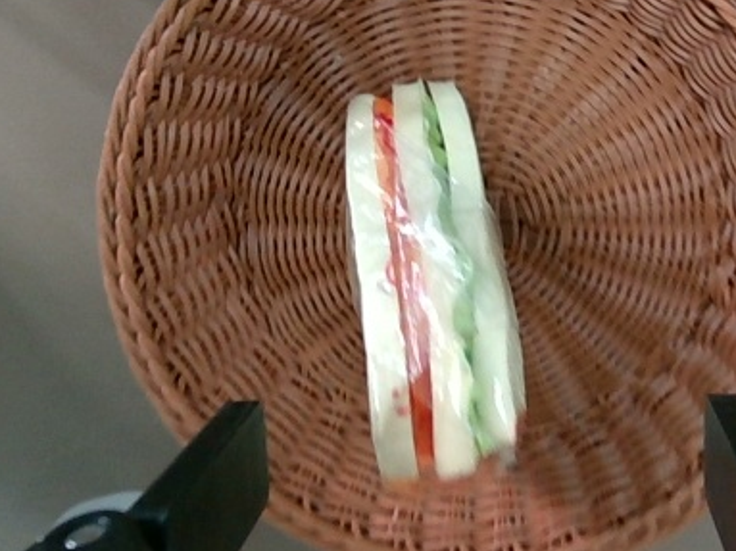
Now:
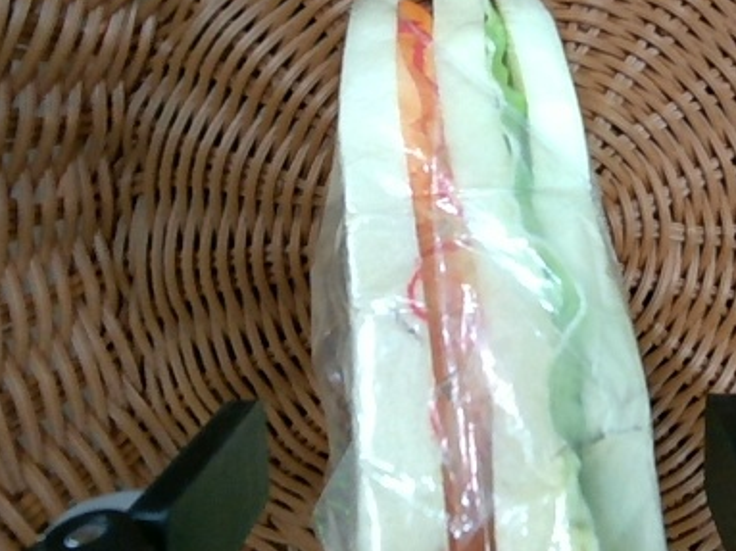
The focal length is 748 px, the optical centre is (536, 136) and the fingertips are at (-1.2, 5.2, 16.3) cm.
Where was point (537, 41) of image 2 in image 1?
[453, 117]
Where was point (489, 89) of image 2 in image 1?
[424, 153]
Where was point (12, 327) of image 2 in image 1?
[196, 304]
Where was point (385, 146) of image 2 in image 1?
[370, 195]
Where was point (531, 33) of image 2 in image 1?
[449, 112]
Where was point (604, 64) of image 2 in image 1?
[510, 104]
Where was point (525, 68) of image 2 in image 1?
[446, 135]
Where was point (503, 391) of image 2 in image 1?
[431, 315]
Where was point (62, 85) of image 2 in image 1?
[197, 168]
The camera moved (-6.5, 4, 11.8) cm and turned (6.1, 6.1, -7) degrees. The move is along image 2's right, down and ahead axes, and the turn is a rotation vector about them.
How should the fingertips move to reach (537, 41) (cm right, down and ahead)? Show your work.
Match in image 1: (453, 117)
Lens distortion: small
Corrected for the turn = (453, 117) rotated by (-6.1, -6.1, 7) degrees = (369, 182)
Disparity in x = 369 − 537 = -168 px
Pixels from centre = 369 − 536 = -167 px
Depth = (focal length × move right − pixels from centre × move ahead) / disparity = (748 × (-6.5) − (-167) × 11.8) / (-168) = (-4862 − (-1970.6)) / (-168) = -2891.4 / (-168) = 17.2 cm
Right of the camera = (x − centre x) × depth / focal length = (537 − 536) × 17.2 / 748 = 0.0 cm
Down from the camera = (y − centre y) × depth / focal length = (41 − 136) × 17.2 / 748 = -2.2 cm
Offset = (right, down, depth) − fingertips = (0.0, -2.2, 17.2) − (-1.2, 5.2, 16.3) = (1.2, -7.4, 0.9) cm
Between the fingers? no
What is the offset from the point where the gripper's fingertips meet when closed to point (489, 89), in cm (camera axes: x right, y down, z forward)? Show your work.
Match in image 1: (424, 153)
Lens distortion: small
Corrected for the turn = (424, 153) rotated by (-6.1, -6.1, 7) degrees = (334, 215)
Disparity in x = 334 − 489 = -155 px
Pixels from centre = 334 − 536 = -202 px
Depth = (focal length × move right − pixels from centre × move ahead) / disparity = (748 × (-6.5) − (-202) × 11.8) / (-155) = (-4862 − (-2383.6)) / (-155) = -2478.4 / (-155) = 16.0 cm
Right of the camera = (x − centre x) × depth / focal length = (489 − 536) × 16.0 / 748 = -1.0 cm
Down from the camera = (y − centre y) × depth / focal length = (89 − 136) × 16.0 / 748 = -1.0 cm
Offset = (right, down, depth) − fingertips = (-1.0, -1.0, 16.0) − (-1.2, 5.2, 16.3) = (0.2, -6.2, -0.3) cm
Between the fingers? no
